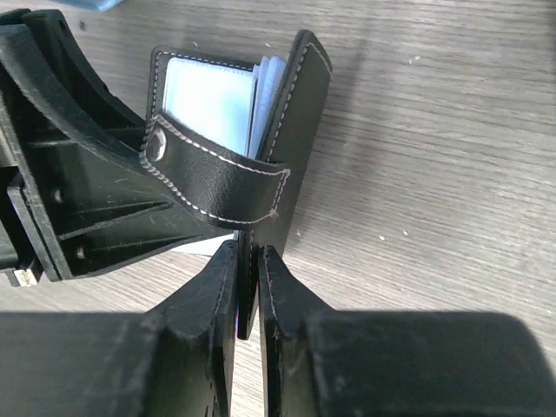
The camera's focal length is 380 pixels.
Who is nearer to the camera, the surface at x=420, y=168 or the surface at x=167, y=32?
the surface at x=420, y=168
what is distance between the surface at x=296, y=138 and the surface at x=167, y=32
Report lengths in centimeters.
around 13.4 centimetres
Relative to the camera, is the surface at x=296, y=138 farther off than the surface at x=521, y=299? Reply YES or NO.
NO
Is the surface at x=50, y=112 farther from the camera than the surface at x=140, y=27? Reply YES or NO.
NO
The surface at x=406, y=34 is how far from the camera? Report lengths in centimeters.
around 17.1 centimetres
